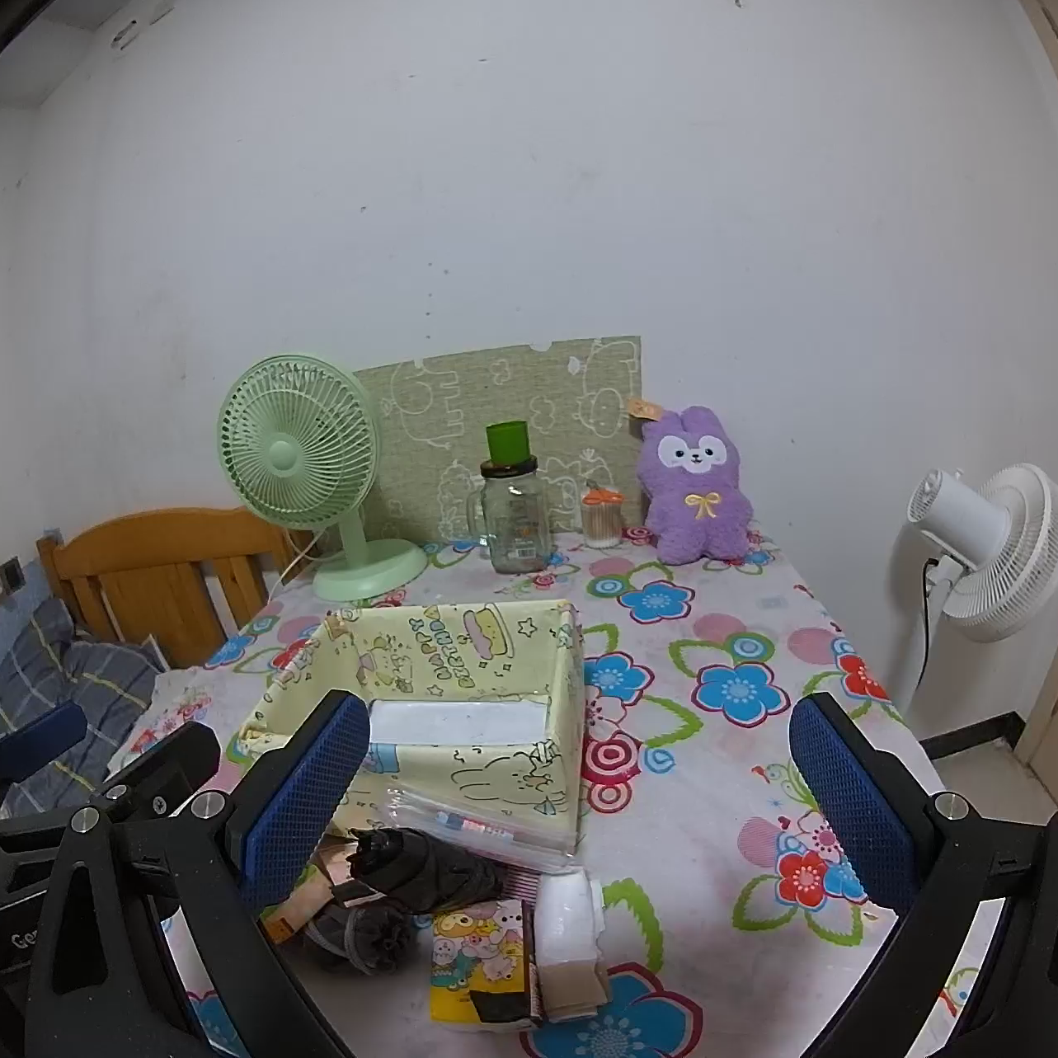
gripper aperture needed for the purple plush? No need to be exact. Write numbers in words.
Answer: One hundred seventeen millimetres.
Find the depth of the white floor fan. No need to be exact. Write numbers in words.
Answer: Five hundred forty-one millimetres.
